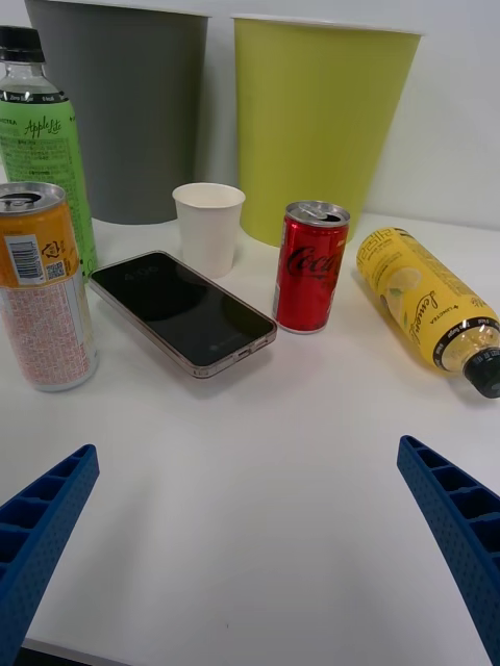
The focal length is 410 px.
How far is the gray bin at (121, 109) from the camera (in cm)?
43.9
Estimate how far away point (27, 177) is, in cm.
33.3
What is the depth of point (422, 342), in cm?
32.8
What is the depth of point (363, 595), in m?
0.199
